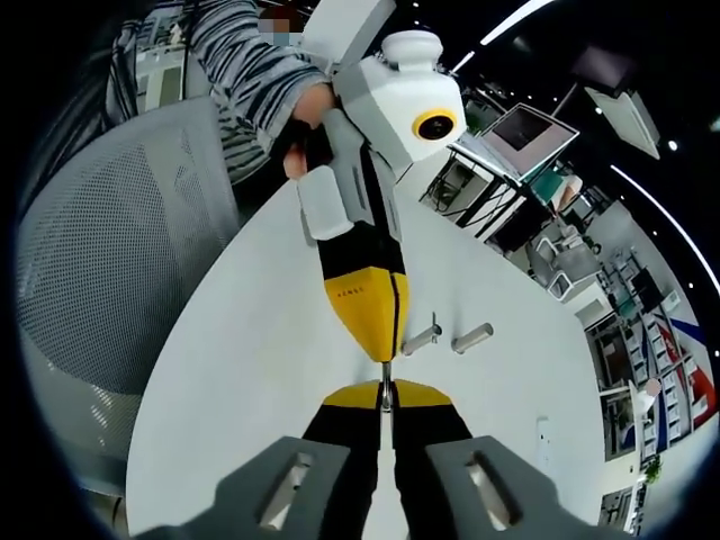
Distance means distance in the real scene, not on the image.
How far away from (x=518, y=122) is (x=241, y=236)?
32.36 inches

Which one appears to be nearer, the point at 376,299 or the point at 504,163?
the point at 376,299

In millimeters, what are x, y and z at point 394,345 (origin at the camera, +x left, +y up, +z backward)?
(-9, -34, -111)

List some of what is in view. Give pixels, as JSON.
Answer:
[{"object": "cotter pin", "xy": [386, 390]}]

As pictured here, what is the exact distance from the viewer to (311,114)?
11.3 centimetres

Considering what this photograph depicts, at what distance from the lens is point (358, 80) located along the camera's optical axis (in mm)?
94

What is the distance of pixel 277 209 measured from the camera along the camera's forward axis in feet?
1.051

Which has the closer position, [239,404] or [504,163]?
[239,404]

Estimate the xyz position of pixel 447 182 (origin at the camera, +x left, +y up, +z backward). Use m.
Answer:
(-0.862, 1.102, -2.596)

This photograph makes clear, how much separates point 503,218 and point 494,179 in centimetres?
144.4

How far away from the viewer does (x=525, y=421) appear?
0.297m

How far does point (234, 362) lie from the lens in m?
0.185

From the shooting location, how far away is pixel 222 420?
0.484 ft

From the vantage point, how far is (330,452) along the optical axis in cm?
5.1

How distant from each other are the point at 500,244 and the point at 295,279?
249.3 centimetres

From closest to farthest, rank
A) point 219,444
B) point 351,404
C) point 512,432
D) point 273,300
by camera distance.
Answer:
1. point 351,404
2. point 219,444
3. point 273,300
4. point 512,432

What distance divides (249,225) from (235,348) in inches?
6.53

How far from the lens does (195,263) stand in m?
0.245
